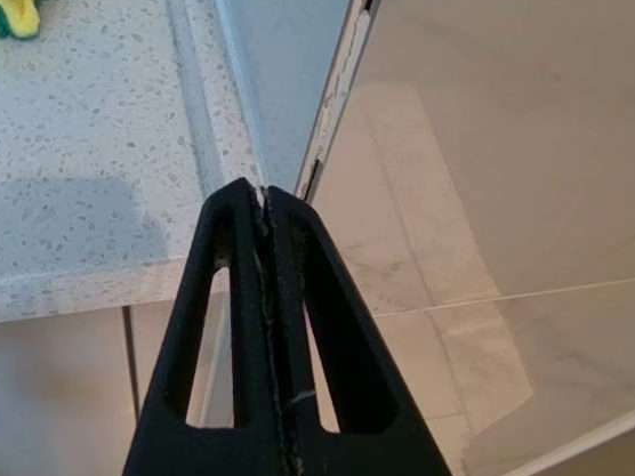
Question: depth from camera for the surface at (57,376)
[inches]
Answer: ~15.9 inches

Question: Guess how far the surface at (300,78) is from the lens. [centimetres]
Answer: ~21.7 centimetres

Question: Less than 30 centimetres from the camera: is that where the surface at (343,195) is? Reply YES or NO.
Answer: YES

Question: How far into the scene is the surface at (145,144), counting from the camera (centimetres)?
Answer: ~32.1 centimetres

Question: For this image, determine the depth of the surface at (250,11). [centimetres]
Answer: ~26.5 centimetres

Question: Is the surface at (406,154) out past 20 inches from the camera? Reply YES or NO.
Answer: NO

